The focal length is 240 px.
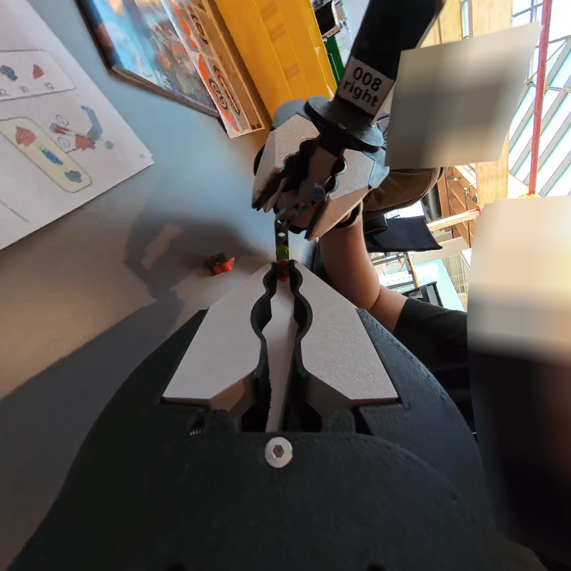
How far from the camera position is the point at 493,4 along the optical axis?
3764 millimetres

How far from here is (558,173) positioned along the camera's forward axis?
4.853 meters

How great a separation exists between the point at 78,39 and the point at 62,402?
21.2 cm

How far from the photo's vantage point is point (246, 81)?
35.7 cm

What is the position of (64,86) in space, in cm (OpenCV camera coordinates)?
(-12.4, -11.1, 13.4)

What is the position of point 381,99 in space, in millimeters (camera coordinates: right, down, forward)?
(80, -154, 199)

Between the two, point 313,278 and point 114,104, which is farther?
point 114,104

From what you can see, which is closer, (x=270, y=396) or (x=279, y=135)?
(x=279, y=135)

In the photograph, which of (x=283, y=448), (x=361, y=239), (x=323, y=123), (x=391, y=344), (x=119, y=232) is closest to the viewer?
(x=283, y=448)

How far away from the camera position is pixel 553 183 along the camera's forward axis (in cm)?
493.3

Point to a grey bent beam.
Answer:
(282,236)

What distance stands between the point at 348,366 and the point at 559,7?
777.6 centimetres

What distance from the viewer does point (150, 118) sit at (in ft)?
0.607

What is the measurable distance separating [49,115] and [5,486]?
6.58 inches

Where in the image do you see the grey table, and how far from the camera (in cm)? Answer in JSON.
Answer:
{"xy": [77, 309], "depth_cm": 11.7}

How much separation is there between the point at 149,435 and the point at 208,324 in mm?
38

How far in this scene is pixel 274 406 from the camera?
0.235 m

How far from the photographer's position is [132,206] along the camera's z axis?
0.507 ft

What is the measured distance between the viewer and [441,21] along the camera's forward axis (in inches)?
168.65
